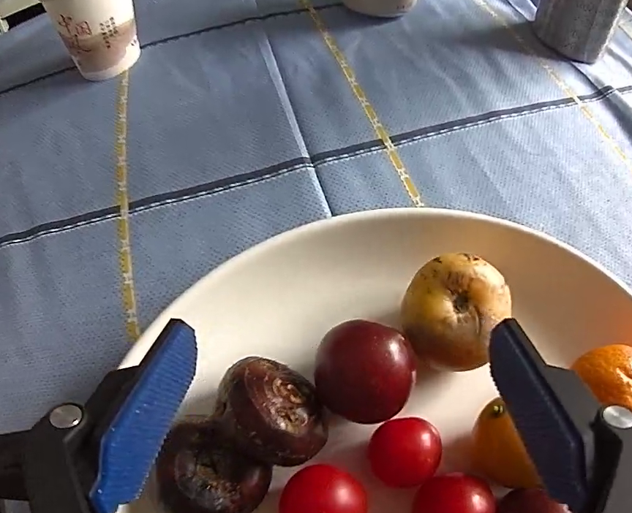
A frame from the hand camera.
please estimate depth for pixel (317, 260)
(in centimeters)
18.6cm

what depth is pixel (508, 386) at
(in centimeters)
9.7cm

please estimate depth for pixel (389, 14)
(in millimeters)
318mm

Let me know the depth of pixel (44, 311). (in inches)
8.1in

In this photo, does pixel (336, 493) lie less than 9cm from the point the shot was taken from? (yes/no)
no

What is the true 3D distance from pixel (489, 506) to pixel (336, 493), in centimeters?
5.4cm

